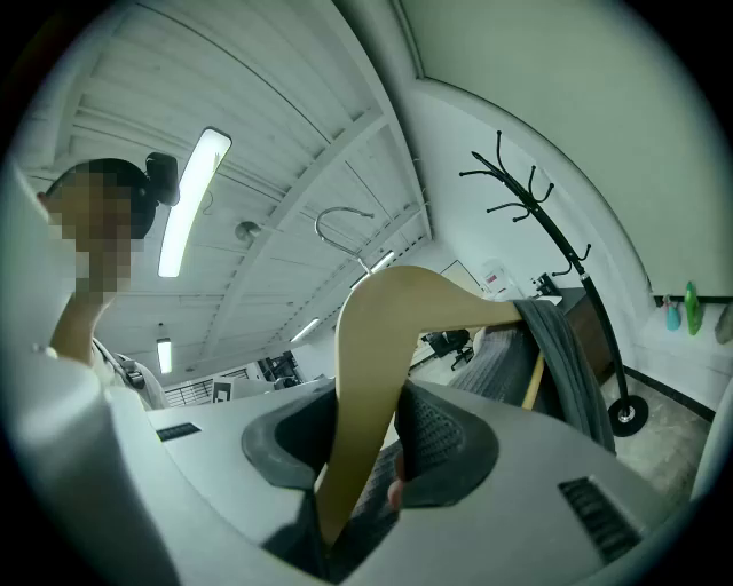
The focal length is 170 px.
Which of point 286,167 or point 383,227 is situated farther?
point 383,227

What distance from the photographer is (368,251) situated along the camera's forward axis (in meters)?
3.225

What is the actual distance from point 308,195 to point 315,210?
44.6 centimetres

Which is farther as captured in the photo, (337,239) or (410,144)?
(337,239)

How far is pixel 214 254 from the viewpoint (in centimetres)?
142.2

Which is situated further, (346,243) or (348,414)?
(346,243)

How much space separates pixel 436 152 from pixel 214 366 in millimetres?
5101

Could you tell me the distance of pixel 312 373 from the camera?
4937 millimetres

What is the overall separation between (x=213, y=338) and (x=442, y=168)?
12.992 feet

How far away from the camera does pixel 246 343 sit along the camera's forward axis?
3.420 metres

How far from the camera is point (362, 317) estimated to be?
0.291 feet

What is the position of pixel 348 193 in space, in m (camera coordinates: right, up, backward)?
(-0.238, 1.195, -1.904)

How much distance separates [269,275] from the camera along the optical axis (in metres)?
2.326

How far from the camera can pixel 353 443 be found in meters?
0.084

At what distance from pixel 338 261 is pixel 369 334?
321.5 centimetres

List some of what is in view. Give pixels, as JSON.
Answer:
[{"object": "wooden hanger", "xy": [384, 333]}, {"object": "grey garment", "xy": [561, 356]}]

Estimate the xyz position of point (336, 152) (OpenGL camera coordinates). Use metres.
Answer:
(-0.274, 1.192, -1.216)

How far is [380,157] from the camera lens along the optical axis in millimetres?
1636
